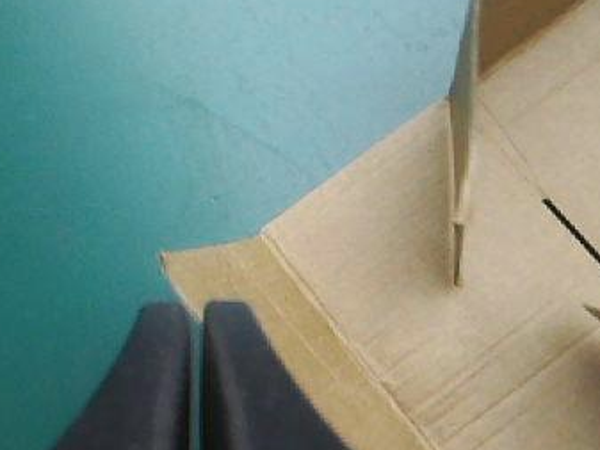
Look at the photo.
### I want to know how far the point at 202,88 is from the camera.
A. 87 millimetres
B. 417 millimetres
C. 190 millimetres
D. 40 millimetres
B. 417 millimetres

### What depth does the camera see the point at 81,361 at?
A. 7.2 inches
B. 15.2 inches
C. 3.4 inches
B. 15.2 inches

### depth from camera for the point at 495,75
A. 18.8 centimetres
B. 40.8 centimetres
B. 40.8 centimetres

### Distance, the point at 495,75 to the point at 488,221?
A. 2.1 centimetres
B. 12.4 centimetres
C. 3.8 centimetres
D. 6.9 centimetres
D. 6.9 centimetres

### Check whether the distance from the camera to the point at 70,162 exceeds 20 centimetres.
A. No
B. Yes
B. Yes

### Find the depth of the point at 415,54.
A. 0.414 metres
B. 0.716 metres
A. 0.414 metres

